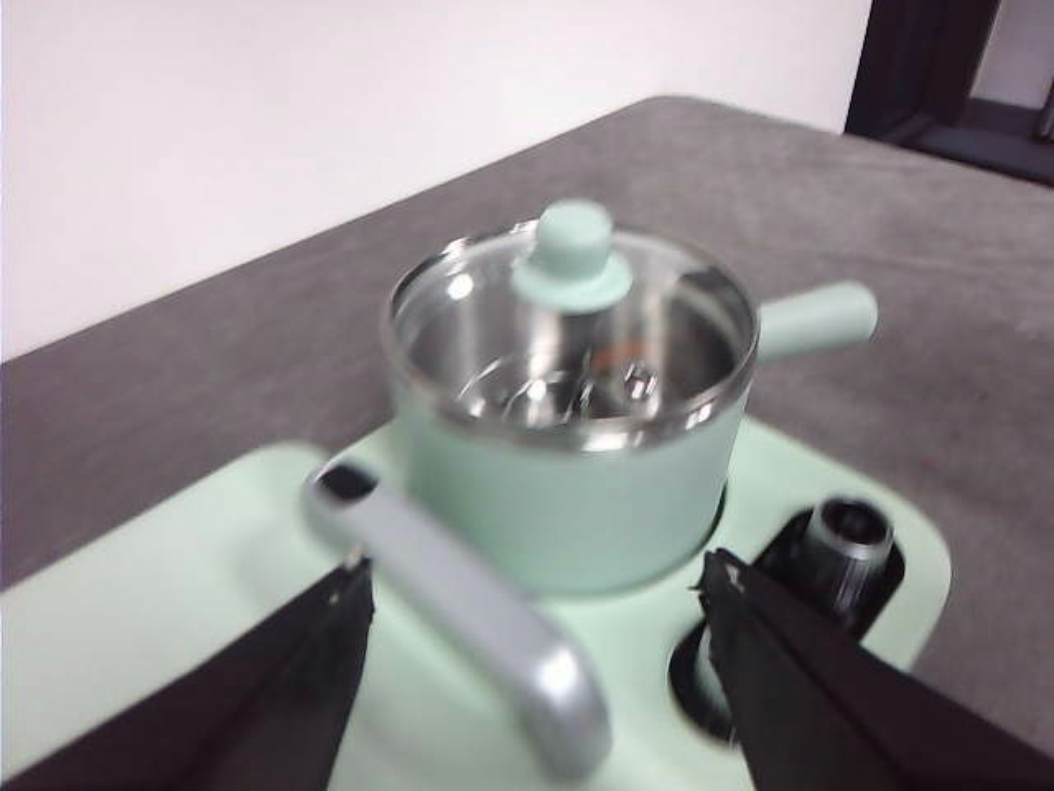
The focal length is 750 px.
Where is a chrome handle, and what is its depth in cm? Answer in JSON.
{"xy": [470, 602], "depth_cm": 23.2}
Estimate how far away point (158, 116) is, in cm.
55.0
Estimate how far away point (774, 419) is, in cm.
48.5
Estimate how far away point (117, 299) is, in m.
0.59
